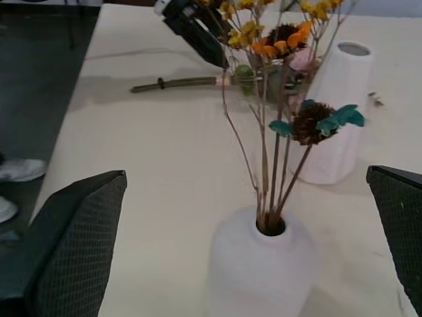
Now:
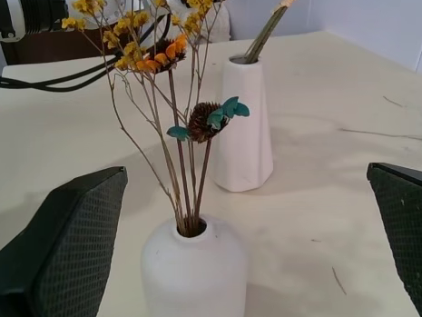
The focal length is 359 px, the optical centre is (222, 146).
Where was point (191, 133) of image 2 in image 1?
[294, 133]
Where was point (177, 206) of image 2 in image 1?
[261, 200]
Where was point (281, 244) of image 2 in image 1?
[346, 250]
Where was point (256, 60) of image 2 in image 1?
[366, 51]
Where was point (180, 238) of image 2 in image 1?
[256, 232]
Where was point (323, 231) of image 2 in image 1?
hidden
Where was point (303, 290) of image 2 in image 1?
[361, 304]
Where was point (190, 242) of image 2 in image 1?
[265, 241]
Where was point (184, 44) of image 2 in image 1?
[307, 33]
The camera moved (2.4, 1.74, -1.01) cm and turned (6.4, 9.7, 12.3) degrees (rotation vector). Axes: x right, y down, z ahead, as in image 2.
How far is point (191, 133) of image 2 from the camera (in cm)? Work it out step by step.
Match in image 1: (294, 133)
Lens distortion: small
Corrected for the turn = (294, 133) rotated by (-6.4, -9.7, -12.3) degrees = (233, 164)
Parallax in x = 233 - 191 = 42 px
Pixels from centre = 233 - 222 = 11 px
Depth = (focal length * move right - pixels from centre * move ahead) / parallax = (359 * 2.4 - 11 * (-1.01)) / 42 = (861.6 - (-11.11)) / 42 = 872.71 / 42 = 20.8 cm
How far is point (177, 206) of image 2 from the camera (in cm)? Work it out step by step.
Match in image 1: (261, 200)
Lens distortion: small
Corrected for the turn = (261, 200) rotated by (-6.4, -9.7, -12.3) degrees = (216, 238)
Parallax in x = 216 - 177 = 39 px
Pixels from centre = 216 - 222 = -6 px
Depth = (focal length * move right - pixels from centre * move ahead) / parallax = (359 * 2.4 - (-6) * (-1.01)) / 39 = (861.6 - 6.06) / 39 = 855.54 / 39 = 21.9 cm
